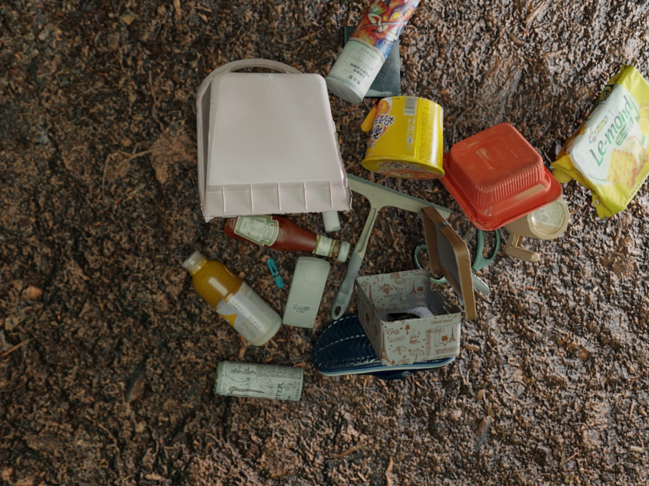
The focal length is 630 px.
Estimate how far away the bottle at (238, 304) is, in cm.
104.6
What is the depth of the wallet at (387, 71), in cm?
106.2
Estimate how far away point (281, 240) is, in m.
1.02
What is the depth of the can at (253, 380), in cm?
107.9
